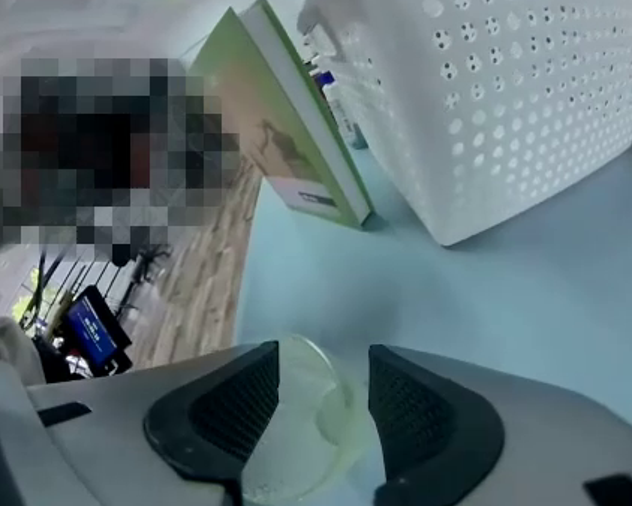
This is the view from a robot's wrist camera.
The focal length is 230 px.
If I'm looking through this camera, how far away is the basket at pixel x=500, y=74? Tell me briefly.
Around 0.076 m.
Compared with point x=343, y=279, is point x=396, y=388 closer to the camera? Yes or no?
yes
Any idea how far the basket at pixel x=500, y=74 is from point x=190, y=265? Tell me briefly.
Looks like 2.450 m.
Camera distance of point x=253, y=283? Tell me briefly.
Around 0.302 m.
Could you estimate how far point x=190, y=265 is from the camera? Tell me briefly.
2.109 m or so.
